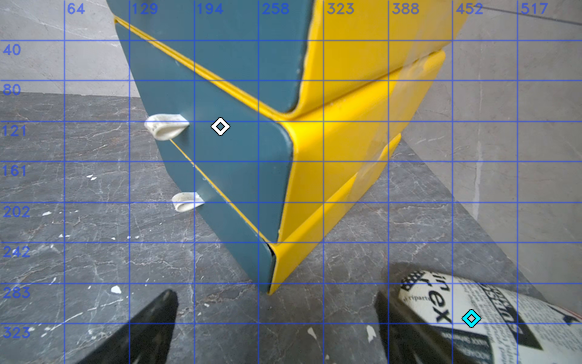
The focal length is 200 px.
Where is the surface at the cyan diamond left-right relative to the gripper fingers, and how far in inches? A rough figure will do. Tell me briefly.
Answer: Roughly 5in right.
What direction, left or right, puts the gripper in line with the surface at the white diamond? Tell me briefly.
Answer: My answer: left.
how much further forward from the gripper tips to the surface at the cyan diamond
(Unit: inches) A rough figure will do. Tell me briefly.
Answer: Around 1in forward.
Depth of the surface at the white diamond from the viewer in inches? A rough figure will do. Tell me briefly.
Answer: The surface at the white diamond sits about 4in away.
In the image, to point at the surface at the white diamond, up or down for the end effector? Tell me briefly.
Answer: Camera frame says up.
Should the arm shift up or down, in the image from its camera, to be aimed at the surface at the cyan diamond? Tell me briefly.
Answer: Move the hand down.
